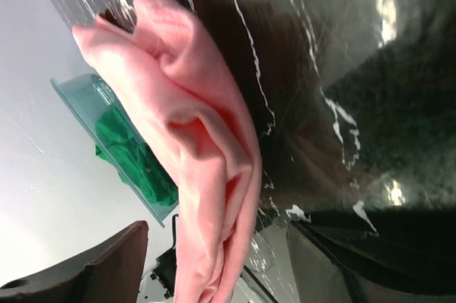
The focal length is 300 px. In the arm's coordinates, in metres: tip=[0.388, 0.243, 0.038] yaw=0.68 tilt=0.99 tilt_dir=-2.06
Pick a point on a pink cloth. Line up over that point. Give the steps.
Pink cloth: pixel (166, 70)
Going straight down, the gripper lands at: (267, 189)
Gap right in the image: about -0.053 m
Gap up in the image: about 0.052 m
Image right, in the arm's axes = (cos(yaw), sin(yaw)) = (cos(0.68), sin(0.68)) = (0.778, 0.629)
Image up, in the arm's axes = (-sin(yaw), cos(yaw)) = (-0.629, 0.778)
Move = gap right * image right + gap up * image up = -0.053 * (0.778, 0.629) + 0.052 * (-0.629, 0.778) = (-0.074, 0.007) m
Goal = tip + move = (0.388, 0.243) + (-0.074, 0.007) = (0.314, 0.250) m
Distance to move = sqrt((-0.074)^2 + 0.007^2) = 0.074 m
Already lined up (within 0.02 m)? 0.074 >= 0.02, so no
